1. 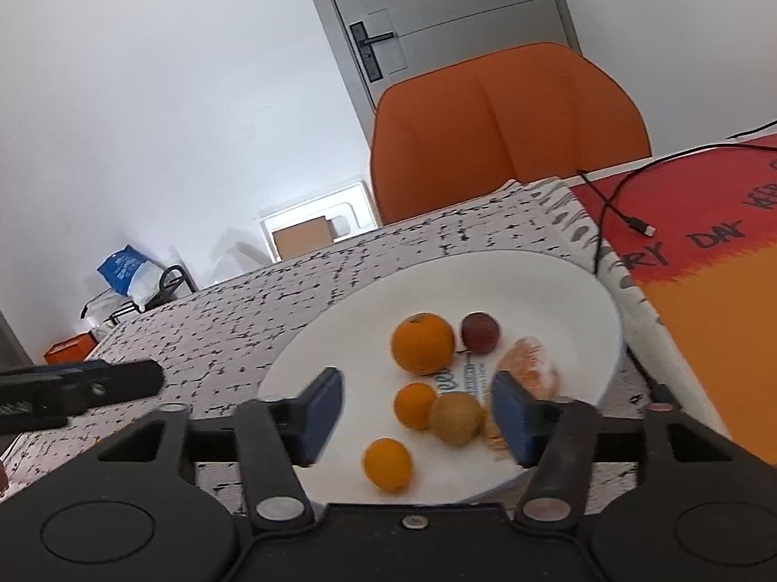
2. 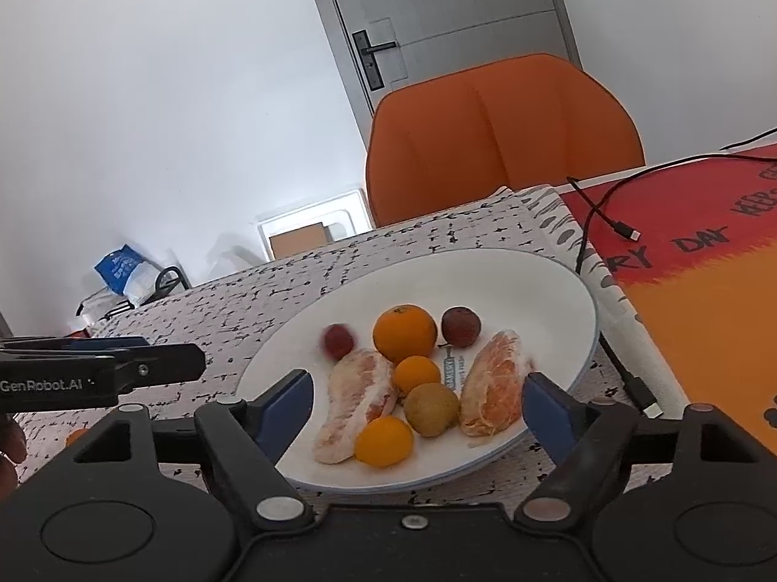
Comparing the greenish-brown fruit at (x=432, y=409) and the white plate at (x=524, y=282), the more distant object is the white plate.
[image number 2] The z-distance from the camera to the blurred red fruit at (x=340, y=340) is 28.7cm.
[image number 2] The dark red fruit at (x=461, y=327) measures 2.5cm across.
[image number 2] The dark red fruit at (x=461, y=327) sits 26.7cm from the camera.
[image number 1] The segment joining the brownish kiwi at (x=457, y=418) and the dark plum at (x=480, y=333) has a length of 6.9cm.
